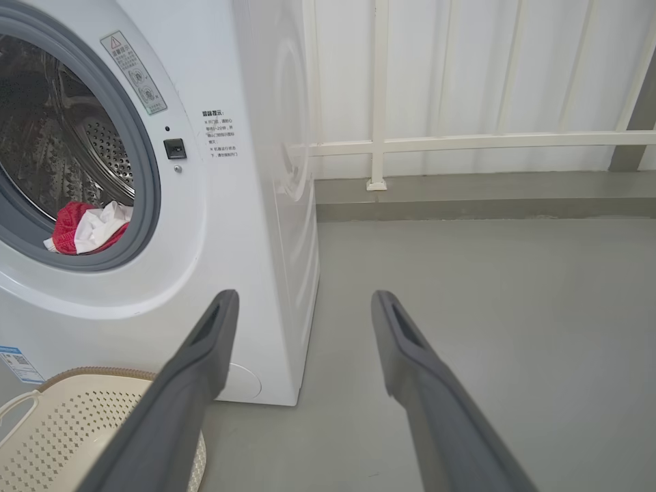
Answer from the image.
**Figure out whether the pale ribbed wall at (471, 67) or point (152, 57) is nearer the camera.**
point (152, 57)

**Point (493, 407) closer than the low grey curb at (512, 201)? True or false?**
true

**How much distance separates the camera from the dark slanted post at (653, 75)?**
about 1101 millimeters

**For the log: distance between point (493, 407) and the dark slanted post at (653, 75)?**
about 1185 millimeters

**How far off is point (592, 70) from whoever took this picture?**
about 1154 millimeters

